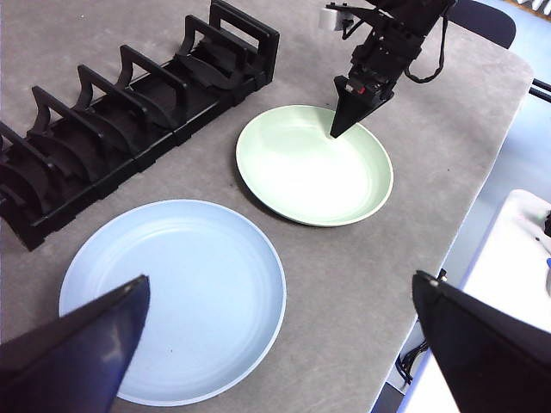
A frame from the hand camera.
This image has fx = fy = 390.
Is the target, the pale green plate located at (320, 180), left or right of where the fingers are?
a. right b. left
a.
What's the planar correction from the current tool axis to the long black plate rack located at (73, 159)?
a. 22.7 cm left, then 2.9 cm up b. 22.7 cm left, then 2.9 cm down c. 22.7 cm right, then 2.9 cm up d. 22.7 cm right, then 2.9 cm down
b.
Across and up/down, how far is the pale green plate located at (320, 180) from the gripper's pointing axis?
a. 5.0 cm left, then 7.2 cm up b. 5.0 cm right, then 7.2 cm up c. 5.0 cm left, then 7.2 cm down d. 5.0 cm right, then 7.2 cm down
d.
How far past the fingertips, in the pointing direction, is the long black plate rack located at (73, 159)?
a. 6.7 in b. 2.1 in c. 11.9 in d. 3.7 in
c.
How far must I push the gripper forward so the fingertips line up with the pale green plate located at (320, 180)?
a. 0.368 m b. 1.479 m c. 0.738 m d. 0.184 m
a.
